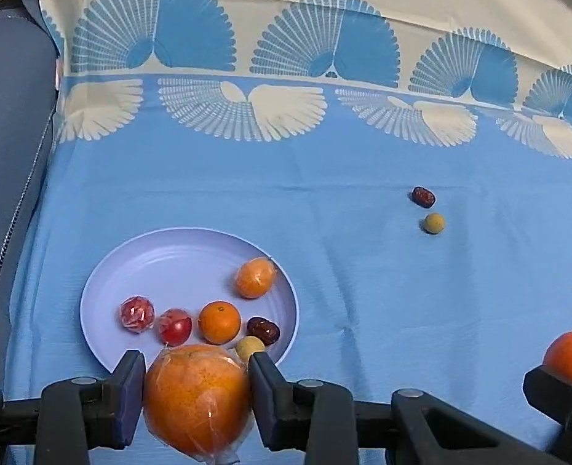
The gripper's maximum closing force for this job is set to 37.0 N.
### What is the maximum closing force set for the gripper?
37.0 N

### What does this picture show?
It shows a black gripper holding a round orange object near a plate of small fruit-like items on a blue patterned tablecloth.

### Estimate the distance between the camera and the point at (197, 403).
117 mm

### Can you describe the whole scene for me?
A black gripper holds a round orange item over a table covered with a blue cloth that has a white fan-like pattern along one side. A pale plate on the cloth holds several small round items in red, orange, dark brown and yellow. Two more small items, one dark and one yellowish, lie on the cloth away from the plate, and part of an orange item shows at the right edge.

